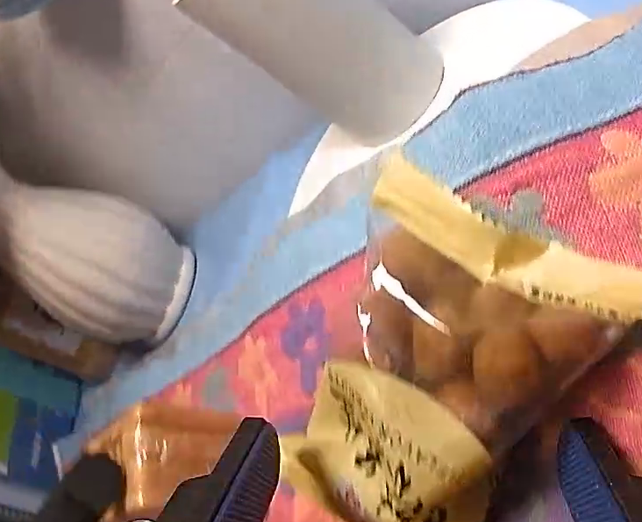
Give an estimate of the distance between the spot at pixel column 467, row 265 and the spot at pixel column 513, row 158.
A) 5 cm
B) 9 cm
A) 5 cm
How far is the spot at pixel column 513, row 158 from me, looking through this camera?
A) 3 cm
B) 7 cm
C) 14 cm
C) 14 cm
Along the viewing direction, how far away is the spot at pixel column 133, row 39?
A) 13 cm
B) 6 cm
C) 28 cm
C) 28 cm
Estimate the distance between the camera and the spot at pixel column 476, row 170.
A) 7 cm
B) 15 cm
B) 15 cm
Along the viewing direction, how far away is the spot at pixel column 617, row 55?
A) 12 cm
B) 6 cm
A) 12 cm
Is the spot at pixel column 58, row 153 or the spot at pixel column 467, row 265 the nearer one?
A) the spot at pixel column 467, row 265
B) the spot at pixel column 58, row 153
A) the spot at pixel column 467, row 265
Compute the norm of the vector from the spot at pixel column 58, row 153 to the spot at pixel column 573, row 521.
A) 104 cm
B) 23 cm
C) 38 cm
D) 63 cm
C) 38 cm
